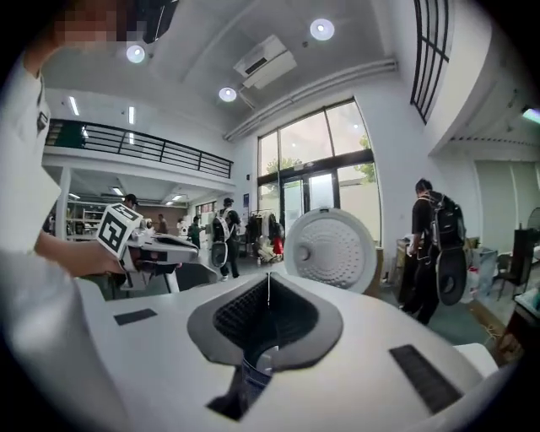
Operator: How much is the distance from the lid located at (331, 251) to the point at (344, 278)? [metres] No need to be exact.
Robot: Roughly 0.08 metres
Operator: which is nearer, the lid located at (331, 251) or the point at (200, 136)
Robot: The lid located at (331, 251)
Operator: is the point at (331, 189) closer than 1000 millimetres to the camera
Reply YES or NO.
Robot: NO
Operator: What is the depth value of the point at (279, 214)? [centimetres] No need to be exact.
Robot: Roughly 383 centimetres
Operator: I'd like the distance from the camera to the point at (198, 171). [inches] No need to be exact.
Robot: Roughly 150 inches
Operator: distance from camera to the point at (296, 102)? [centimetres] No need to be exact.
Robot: Roughly 311 centimetres
